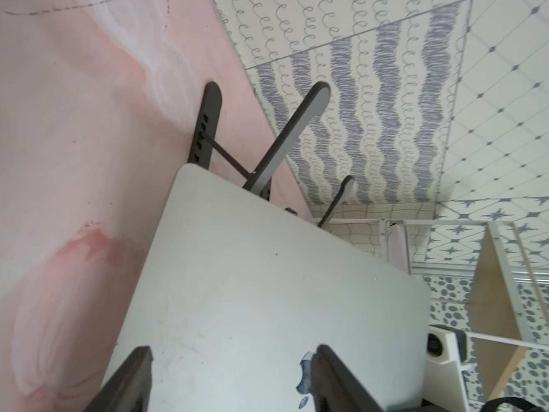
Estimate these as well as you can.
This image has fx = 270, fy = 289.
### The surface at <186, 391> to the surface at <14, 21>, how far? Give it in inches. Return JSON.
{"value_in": 8.8}

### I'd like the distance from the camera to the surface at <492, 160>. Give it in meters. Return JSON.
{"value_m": 0.542}

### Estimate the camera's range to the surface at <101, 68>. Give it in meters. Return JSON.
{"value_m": 0.179}

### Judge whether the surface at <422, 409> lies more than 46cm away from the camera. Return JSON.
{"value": false}

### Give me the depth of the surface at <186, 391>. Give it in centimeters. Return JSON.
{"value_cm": 16.3}

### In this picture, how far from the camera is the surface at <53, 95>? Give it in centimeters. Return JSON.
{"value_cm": 14.8}

